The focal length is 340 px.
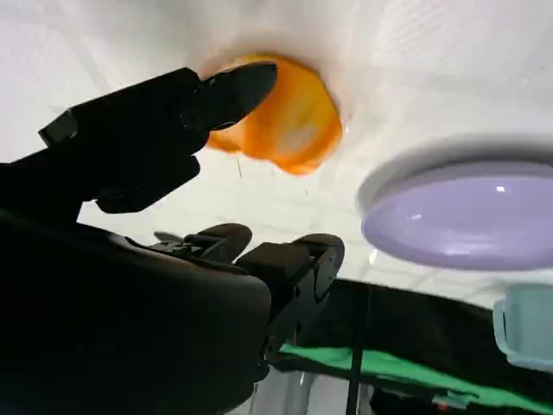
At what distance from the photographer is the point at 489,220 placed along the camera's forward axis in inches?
12.29

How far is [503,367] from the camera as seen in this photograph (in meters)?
0.867

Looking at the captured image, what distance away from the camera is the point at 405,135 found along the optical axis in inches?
9.04

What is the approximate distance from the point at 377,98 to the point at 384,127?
2.6 centimetres

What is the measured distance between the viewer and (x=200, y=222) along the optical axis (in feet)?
1.494

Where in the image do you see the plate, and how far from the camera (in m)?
[458, 217], 0.317 m

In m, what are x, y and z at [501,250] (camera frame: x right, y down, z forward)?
(0.229, 0.040, 0.342)

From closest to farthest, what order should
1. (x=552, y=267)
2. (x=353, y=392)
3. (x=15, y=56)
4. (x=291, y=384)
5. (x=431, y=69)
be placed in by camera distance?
(x=431, y=69) < (x=15, y=56) < (x=552, y=267) < (x=353, y=392) < (x=291, y=384)

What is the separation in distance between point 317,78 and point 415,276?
38.5 cm

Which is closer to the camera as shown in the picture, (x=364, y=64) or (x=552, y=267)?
(x=364, y=64)

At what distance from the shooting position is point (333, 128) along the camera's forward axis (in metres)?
0.218

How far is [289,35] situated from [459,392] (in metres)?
1.205

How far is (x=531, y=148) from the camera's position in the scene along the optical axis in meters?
0.219

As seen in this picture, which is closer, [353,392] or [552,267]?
[552,267]

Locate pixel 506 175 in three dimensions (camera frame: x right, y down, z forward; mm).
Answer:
(145, -22, 212)

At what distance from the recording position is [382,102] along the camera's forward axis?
0.207 metres

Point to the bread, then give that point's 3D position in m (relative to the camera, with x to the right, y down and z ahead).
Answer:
[289,121], at (0.008, -0.054, 0.203)

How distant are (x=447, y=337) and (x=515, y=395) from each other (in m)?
0.232

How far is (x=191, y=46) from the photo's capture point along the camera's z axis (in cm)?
19.7
